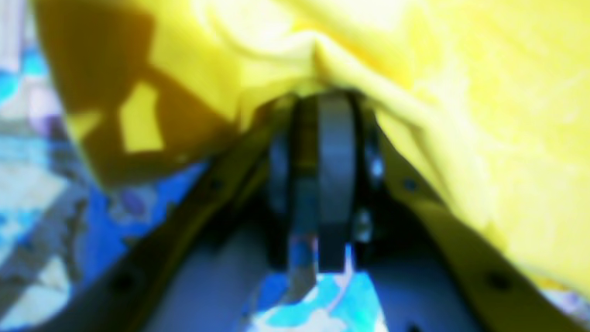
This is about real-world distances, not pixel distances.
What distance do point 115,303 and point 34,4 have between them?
75mm

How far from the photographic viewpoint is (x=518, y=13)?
5.06 inches

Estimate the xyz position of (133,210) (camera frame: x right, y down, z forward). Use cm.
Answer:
(-4.2, 1.2, 11.3)

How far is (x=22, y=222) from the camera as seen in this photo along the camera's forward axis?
0.356 feet

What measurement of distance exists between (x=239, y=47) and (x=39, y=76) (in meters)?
0.048

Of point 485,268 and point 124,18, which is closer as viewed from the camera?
point 485,268

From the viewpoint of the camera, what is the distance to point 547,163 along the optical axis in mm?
136

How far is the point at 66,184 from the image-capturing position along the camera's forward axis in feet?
0.357

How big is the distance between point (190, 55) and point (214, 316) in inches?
2.47

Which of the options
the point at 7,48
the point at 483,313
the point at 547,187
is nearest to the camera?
the point at 483,313

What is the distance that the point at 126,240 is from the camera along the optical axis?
0.369ft

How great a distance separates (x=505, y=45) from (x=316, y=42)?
6.4 centimetres

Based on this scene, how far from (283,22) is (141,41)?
0.036 metres

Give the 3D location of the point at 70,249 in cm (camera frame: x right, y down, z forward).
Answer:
(-5.7, 2.1, 11.2)

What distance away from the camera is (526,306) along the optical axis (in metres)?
0.060

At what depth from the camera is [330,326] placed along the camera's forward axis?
5.34 inches

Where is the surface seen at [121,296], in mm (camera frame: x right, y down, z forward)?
(-25, 19, 64)

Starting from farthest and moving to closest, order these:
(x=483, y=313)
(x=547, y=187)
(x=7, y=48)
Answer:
(x=547, y=187) → (x=7, y=48) → (x=483, y=313)

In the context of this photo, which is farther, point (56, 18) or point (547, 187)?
point (547, 187)

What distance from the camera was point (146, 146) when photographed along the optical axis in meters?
0.111

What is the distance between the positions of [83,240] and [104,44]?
50 mm

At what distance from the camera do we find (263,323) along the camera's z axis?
0.130m
